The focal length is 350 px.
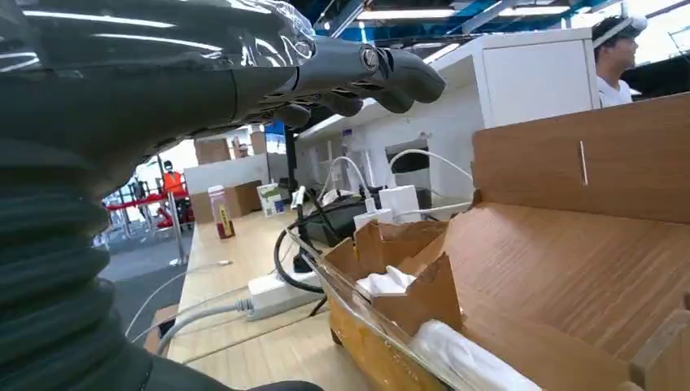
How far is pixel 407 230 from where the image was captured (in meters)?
0.28

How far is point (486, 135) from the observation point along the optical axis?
252 millimetres

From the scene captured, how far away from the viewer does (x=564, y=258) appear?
18.1cm

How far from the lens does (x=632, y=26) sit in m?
1.50

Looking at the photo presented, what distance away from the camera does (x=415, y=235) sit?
0.28 m

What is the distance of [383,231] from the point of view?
0.902 feet

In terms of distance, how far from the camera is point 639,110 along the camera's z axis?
0.525ft

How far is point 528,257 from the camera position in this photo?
197mm

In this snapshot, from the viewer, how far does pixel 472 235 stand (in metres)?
0.25
